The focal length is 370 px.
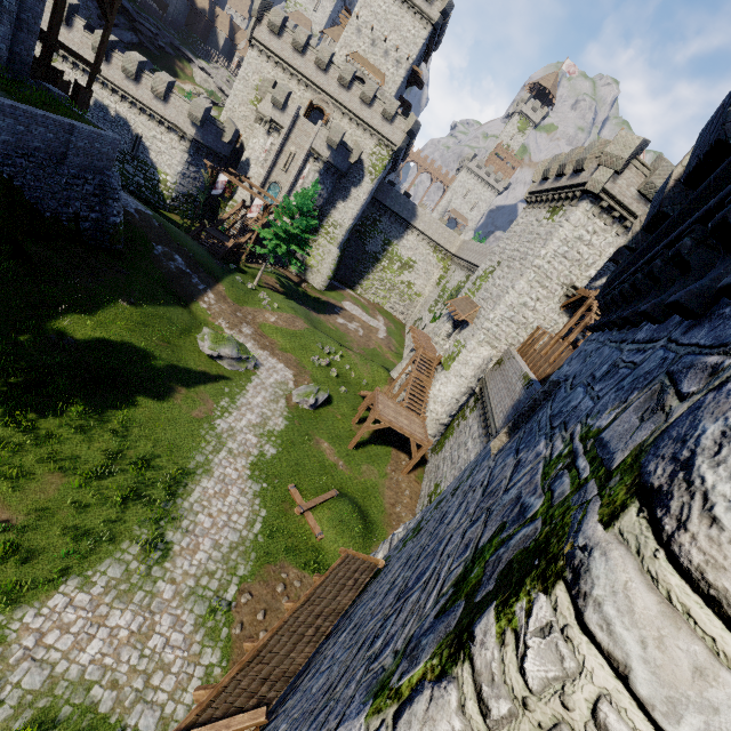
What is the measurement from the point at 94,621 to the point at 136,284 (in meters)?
18.4

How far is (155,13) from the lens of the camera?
2484 inches

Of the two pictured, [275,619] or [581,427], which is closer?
[581,427]

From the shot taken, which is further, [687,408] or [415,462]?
[415,462]

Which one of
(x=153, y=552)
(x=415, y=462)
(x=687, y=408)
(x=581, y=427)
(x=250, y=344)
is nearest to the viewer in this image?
(x=687, y=408)

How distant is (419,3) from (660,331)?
210 ft

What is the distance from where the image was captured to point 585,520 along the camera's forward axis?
66.9 inches

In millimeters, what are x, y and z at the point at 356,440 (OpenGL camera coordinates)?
(-528, -4609, -22516)

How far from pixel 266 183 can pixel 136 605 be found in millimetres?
43607

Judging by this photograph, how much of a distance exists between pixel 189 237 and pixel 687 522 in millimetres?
37323

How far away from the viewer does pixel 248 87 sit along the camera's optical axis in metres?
42.6

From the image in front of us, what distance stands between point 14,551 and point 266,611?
7475 mm

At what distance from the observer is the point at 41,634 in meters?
9.00

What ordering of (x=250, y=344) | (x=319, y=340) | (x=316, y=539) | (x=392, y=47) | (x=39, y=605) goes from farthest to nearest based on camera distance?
(x=392, y=47), (x=319, y=340), (x=250, y=344), (x=316, y=539), (x=39, y=605)

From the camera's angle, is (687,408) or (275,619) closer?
(687,408)

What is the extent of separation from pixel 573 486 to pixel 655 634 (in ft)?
3.21

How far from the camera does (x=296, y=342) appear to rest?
102 ft

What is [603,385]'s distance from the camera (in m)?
3.53

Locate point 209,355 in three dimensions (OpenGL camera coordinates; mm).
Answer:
(-9744, 607, -22844)

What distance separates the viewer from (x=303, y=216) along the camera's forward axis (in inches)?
1369

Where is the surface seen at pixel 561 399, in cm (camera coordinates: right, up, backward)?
(276, -48, -516)

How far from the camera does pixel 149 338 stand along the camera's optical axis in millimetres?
19562

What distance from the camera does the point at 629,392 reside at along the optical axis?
2633mm
